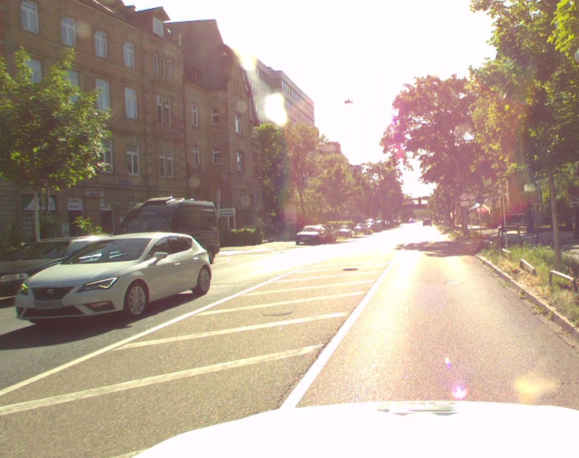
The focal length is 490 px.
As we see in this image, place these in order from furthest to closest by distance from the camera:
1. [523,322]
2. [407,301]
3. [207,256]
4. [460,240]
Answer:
[460,240], [207,256], [407,301], [523,322]

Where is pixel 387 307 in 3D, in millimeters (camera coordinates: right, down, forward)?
(1661, 1281, 8038)

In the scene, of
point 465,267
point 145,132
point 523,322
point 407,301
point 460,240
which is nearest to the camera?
point 523,322

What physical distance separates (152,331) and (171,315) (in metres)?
1.19

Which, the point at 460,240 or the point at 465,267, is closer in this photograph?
the point at 465,267

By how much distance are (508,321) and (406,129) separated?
32.1m

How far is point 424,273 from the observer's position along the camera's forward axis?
1243cm

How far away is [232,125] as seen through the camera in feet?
155

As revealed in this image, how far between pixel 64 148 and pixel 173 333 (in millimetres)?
12052

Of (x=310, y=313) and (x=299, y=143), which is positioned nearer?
(x=310, y=313)

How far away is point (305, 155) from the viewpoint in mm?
64095

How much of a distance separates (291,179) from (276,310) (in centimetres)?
5483

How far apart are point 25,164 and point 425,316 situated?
588 inches

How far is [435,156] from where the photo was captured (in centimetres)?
3200

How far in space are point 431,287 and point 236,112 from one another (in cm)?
4134

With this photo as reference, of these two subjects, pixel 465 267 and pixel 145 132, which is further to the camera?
pixel 145 132

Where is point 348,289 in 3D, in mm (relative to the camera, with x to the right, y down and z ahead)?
(1302, 1244, 10379)

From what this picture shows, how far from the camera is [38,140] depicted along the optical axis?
17124mm

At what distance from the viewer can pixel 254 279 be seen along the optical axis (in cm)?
1330

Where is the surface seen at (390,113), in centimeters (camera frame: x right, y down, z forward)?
(783, -869, 3682)

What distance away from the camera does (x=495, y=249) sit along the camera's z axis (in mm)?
16336

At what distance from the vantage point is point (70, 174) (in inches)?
744

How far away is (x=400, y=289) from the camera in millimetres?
9941
